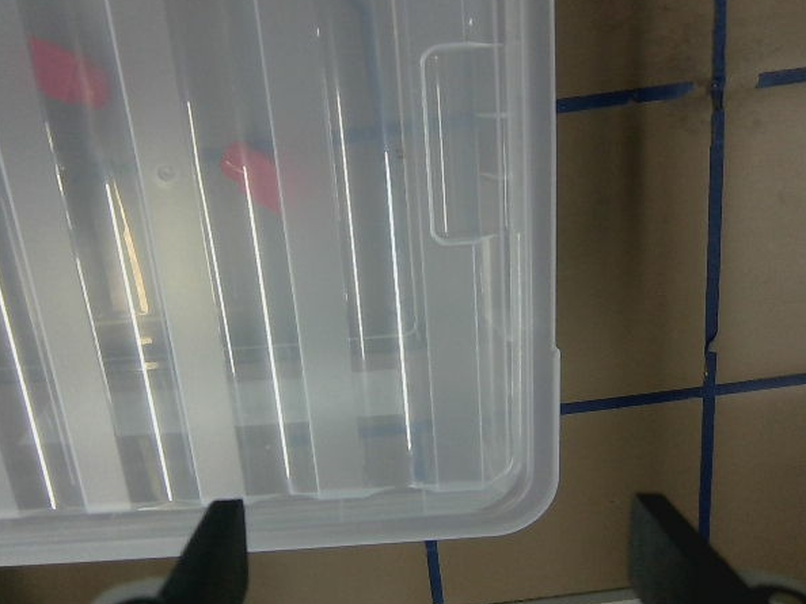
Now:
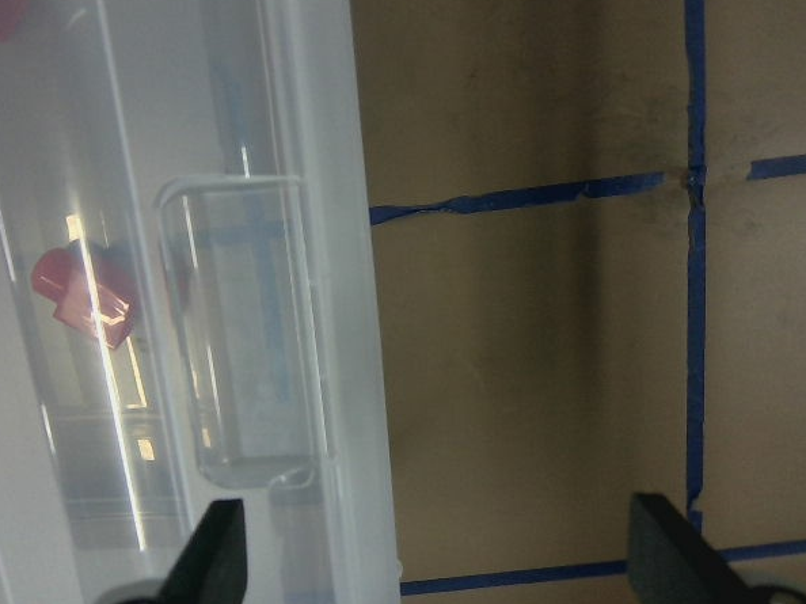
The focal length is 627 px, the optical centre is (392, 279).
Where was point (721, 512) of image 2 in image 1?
[730, 353]
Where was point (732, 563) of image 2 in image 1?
[738, 395]
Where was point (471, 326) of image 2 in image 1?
hidden
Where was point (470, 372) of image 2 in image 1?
hidden
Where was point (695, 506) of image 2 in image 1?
[711, 348]
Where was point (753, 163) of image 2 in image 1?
[760, 75]
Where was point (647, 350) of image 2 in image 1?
[678, 223]
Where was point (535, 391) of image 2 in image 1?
[591, 256]
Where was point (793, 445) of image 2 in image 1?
[786, 298]
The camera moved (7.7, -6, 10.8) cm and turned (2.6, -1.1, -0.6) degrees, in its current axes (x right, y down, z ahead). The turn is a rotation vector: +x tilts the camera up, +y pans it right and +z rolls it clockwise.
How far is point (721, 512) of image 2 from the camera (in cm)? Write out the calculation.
Match in image 1: (730, 353)
Lens distortion: small
Corrected for the turn = (730, 353) rotated by (-2.6, 1.1, 0.6) degrees = (747, 387)
Parallax in y = 387 - 512 = -125 px
Pixels from centre = 387 - 279 = 108 px
Depth = (focal length * move down - pixels from centre * move ahead) / parallax = (627 * (-6) - 108 * 10.8) / (-125) = (-3762 - 1166.4) / (-125) = -4928.4 / (-125) = 39.4 cm
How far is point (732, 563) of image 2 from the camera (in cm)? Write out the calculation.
Match in image 1: (738, 395)
Lens distortion: small
Corrected for the turn = (738, 395) rotated by (-2.6, 1.1, 0.6) degrees = (756, 430)
Parallax in y = 430 - 563 = -133 px
Pixels from centre = 430 - 279 = 151 px
Depth = (focal length * move down - pixels from centre * move ahead) / parallax = (627 * (-6) - 151 * 10.8) / (-133) = (-3762 - 1630.8) / (-133) = -5392.8 / (-133) = 40.5 cm
